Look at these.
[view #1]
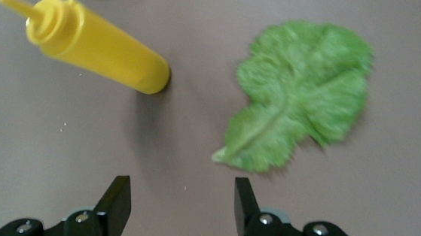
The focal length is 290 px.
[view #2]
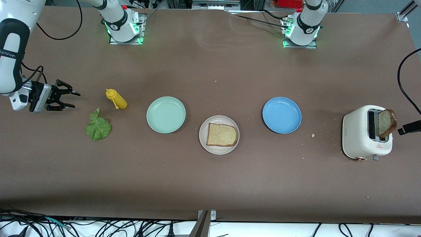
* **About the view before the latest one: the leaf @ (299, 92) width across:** 4.0 inches
